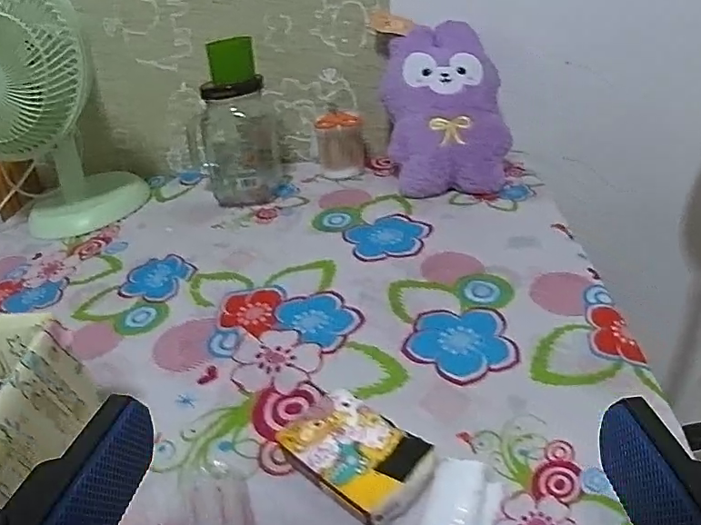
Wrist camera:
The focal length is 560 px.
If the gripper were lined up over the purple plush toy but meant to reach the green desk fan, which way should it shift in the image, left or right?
left
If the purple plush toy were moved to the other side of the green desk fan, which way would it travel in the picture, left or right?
left
